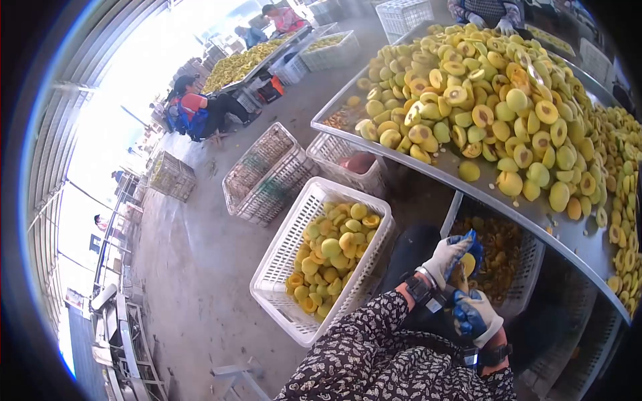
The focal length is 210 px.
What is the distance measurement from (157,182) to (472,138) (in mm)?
2605

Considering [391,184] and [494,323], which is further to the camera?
[391,184]

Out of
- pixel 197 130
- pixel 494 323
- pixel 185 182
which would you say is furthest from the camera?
pixel 185 182

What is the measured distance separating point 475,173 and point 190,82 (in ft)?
7.146

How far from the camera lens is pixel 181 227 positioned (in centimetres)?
184.4

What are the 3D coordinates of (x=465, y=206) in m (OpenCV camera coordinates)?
(0.568, -0.001, 0.813)

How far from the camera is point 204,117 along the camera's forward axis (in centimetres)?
151.5

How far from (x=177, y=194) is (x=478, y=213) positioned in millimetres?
2729

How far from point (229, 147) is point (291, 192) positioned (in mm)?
1249

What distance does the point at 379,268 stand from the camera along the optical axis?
2.565 feet

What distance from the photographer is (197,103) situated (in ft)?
4.490

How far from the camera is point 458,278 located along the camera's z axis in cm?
34.4

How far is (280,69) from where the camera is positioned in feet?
5.663

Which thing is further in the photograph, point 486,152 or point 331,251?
point 331,251

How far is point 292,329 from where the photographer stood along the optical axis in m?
0.598

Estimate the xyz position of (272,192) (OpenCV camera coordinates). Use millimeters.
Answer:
(-371, -79, 1090)

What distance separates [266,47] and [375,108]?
1.834 metres

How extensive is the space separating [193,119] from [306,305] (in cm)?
186.6

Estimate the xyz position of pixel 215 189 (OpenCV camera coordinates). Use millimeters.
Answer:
(-1258, -174, 1808)

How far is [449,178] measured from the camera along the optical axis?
0.423 m

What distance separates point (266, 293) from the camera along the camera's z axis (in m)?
0.753

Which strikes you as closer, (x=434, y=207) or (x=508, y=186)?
(x=508, y=186)

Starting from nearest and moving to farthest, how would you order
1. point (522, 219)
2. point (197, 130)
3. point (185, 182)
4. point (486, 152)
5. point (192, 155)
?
point (522, 219) → point (486, 152) → point (197, 130) → point (185, 182) → point (192, 155)
